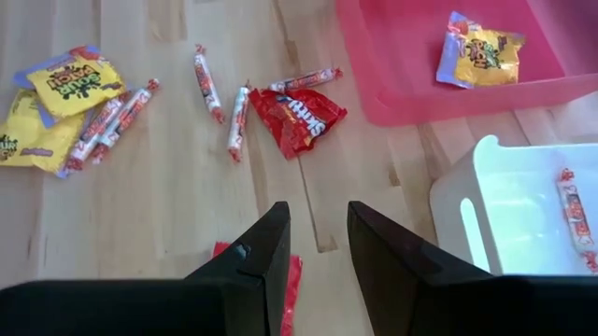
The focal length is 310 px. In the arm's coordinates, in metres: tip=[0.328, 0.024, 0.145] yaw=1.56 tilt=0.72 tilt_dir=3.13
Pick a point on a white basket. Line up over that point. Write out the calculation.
White basket: at (516, 248)
Where the gripper would land: (308, 253)
Gap right in the picture ≈ 0.180 m
Gap up in the picture ≈ 0.005 m
Picture right, in the arm's axes = (cos(yaw), sin(yaw)) = (cos(1.56), sin(1.56)) = (0.011, 1.000)
Picture up, in the arm's axes = (-sin(yaw), cos(yaw)) = (-1.000, 0.011)
Move = gap right * picture right + gap up * picture up = 0.180 * (0.011, 1.000) + 0.005 * (-1.000, 0.011) = (-0.003, 0.180) m
New position = tip + move = (0.328, 0.024) + (-0.003, 0.180) = (0.325, 0.204) m
Length of the move = sqrt((-0.003)^2 + 0.180^2) = 0.180 m
Lined up before moving (within 0.02 m)? 0.180 >= 0.02, so no
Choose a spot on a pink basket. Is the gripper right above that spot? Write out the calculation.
Pink basket: at (393, 28)
Where the gripper would land: (308, 253)
Gap right in the picture ≈ 0.095 m
Gap up in the picture ≈ 0.243 m
Picture right, in the arm's axes = (cos(yaw), sin(yaw)) = (cos(1.56), sin(1.56)) = (0.011, 1.000)
Picture up, in the arm's axes = (-sin(yaw), cos(yaw)) = (-1.000, 0.011)
Move = gap right * picture right + gap up * picture up = 0.095 * (0.011, 1.000) + 0.243 * (-1.000, 0.011) = (-0.242, 0.098) m
New position = tip + move = (0.328, 0.024) + (-0.242, 0.098) = (0.086, 0.122) m
Length of the move = sqrt((-0.242)^2 + 0.098^2) = 0.261 m
Lined up (within 0.02 m)? 0.261 >= 0.02, so no
